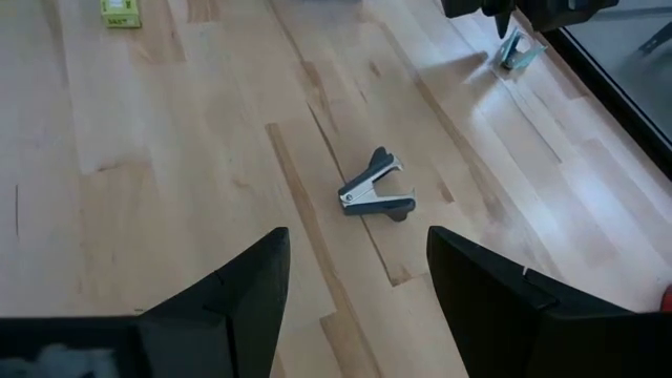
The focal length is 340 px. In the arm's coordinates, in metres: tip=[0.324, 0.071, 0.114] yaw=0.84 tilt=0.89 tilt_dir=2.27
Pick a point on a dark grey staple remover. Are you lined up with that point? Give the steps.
Dark grey staple remover: pixel (360, 193)
Going straight down, the gripper lands at: (316, 315)
Error right in the image ≈ 0.029 m
Error up in the image ≈ 0.084 m
Image right, in the arm's axes = (cos(yaw), sin(yaw)) = (cos(0.84), sin(0.84)) = (0.667, 0.745)
Image up, in the arm's axes = (-sin(yaw), cos(yaw)) = (-0.745, 0.667)
Move = error right × image right + error up × image up = 0.029 × (0.667, 0.745) + 0.084 × (-0.745, 0.667) = (-0.043, 0.078) m
Target = tip + move = (0.324, 0.071) + (-0.043, 0.078) = (0.281, 0.149) m
Distance to move = √((-0.043)² + 0.078²) = 0.089 m
Lined up (within 0.02 m)? 0.089 ≥ 0.02, so no
